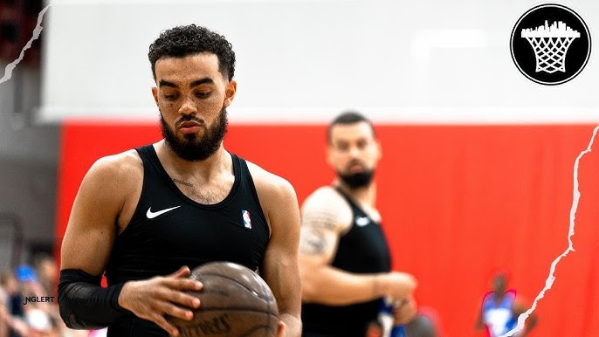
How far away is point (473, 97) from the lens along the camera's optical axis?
43.9 feet

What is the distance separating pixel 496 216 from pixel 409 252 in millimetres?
758

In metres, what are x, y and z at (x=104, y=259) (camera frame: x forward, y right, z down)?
(4.55, -0.48, 0.23)

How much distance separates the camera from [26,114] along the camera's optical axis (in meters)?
20.4

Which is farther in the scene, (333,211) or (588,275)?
(588,275)

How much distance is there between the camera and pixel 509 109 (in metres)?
12.8

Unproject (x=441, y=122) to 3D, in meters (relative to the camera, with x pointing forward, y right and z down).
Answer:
(13.51, 1.04, -0.34)

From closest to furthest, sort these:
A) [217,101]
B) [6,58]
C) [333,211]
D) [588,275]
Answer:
[217,101] → [333,211] → [588,275] → [6,58]

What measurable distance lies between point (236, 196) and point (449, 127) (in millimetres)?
8709

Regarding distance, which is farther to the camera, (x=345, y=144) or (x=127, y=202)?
(x=345, y=144)

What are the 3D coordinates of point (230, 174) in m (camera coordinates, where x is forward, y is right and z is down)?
(4.94, -0.19, 0.02)

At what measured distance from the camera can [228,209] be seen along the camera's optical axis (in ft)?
15.4

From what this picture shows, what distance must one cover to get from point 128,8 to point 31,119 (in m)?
4.64

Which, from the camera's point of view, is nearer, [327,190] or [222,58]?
[222,58]

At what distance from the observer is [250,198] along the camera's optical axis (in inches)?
191

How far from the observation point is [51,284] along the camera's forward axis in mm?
13687

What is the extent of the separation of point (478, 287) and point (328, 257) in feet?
14.1

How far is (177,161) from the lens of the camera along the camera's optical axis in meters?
4.80

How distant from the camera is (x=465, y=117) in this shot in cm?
1334

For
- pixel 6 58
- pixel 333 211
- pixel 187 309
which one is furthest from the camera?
pixel 6 58

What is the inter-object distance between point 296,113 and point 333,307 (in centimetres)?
557

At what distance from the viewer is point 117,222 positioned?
15.0ft

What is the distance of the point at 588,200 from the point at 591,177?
238 mm
